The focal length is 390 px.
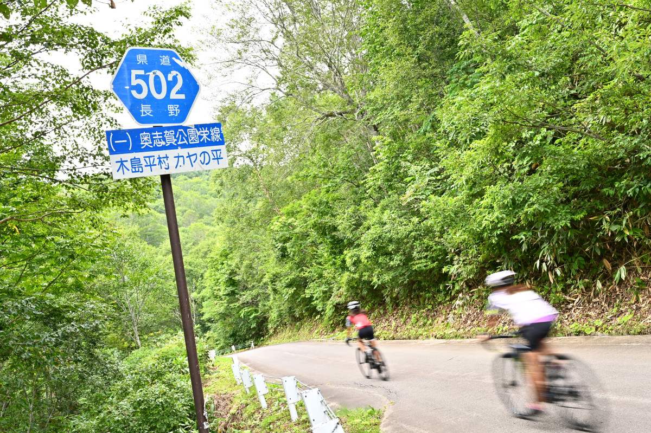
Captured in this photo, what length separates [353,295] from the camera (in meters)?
19.3

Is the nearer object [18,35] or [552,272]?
[18,35]

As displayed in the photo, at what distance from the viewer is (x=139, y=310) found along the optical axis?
1246 inches

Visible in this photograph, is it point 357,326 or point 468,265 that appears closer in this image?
point 357,326

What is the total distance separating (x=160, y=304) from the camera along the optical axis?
119 feet

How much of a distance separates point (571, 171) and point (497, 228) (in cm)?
234

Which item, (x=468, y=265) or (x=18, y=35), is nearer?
(x=18, y=35)

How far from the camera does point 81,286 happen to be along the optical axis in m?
10.5

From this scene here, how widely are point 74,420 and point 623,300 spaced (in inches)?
490

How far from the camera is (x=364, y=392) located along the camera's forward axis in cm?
772

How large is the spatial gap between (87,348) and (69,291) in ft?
7.42

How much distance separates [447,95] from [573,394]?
978 cm

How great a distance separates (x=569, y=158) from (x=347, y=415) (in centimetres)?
664

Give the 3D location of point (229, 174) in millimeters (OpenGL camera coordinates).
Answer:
(-5890, 2588, -23641)

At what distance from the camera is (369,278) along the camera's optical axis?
54.6ft

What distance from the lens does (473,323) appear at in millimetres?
11273

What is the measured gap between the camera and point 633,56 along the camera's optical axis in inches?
224

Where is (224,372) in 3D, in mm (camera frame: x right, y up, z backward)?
(-4394, -6798, -16875)

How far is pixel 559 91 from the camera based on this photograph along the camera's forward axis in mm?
8469

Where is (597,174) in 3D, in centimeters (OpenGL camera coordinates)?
(580, 90, -824)

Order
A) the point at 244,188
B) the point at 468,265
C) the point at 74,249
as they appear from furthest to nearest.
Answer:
the point at 244,188 > the point at 468,265 > the point at 74,249

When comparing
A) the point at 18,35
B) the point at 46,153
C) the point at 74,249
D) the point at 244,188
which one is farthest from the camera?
the point at 244,188

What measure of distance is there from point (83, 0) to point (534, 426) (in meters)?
7.60
